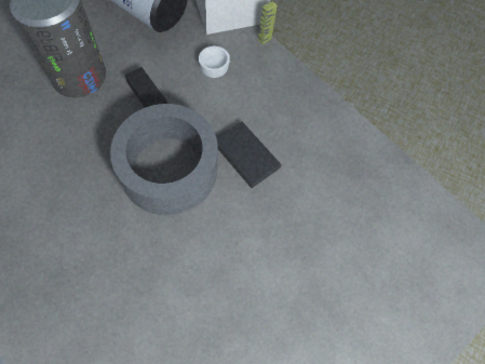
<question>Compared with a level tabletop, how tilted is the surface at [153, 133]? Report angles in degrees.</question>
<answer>90</answer>
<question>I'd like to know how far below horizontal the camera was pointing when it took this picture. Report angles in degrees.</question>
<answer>66</answer>
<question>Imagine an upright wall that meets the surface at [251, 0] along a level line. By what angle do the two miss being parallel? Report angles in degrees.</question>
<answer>0</answer>
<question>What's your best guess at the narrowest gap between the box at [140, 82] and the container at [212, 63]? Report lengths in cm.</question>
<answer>6.0</answer>
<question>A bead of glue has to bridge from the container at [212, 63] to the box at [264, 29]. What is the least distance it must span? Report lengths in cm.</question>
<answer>5.1</answer>
